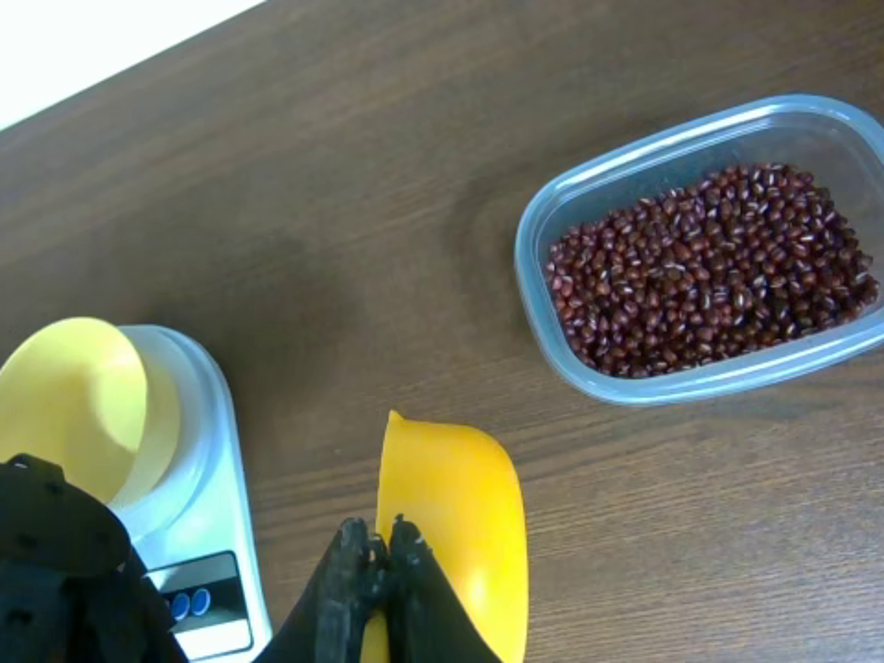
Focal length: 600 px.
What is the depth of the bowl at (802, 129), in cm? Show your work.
True span ~ 12.3 cm
Edges: (686, 123), (773, 381)
Span in the image = sqrt((773 - 686)**2 + (381 - 123)**2) = 272 px
Distance = focal length * true span / span in the image = 600 * 12.3 / 272 = 27.1 cm
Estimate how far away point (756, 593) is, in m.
0.279
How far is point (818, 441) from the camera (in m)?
0.287
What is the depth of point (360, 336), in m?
0.381
